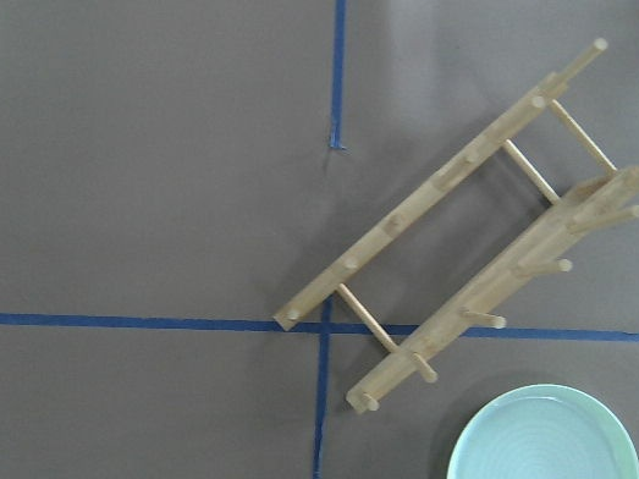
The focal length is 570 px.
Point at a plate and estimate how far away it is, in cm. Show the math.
Pixel: (544, 471)
Edges: (449, 466), (638, 466)
Size in the image = 638 - 449 = 189 px
True size ~ 18.1 cm
Depth = focal length * true size / size in the image = 570 * 18.1 / 189 = 54.6 cm
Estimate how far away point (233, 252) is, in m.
0.533
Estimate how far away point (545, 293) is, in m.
0.556
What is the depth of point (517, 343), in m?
0.549
